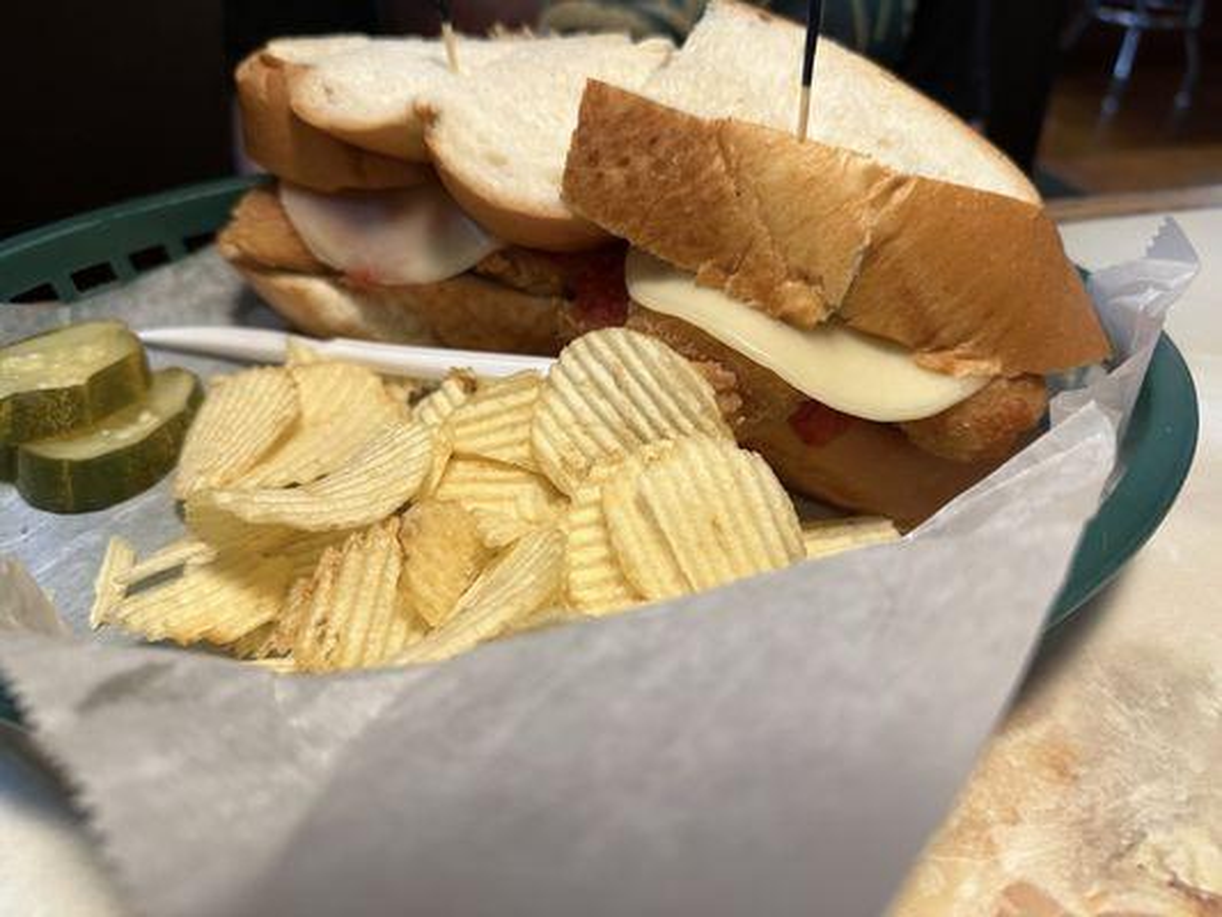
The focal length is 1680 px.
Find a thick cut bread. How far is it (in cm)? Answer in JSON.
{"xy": [835, 237], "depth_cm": 35.4}
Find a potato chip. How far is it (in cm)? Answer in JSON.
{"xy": [345, 487], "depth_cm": 36.0}
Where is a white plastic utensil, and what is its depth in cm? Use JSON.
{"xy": [338, 349], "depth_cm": 44.8}
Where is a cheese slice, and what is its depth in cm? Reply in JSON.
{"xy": [805, 351], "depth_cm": 36.6}
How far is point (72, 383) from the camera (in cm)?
40.4
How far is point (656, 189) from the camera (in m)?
0.373
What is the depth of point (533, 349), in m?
0.443
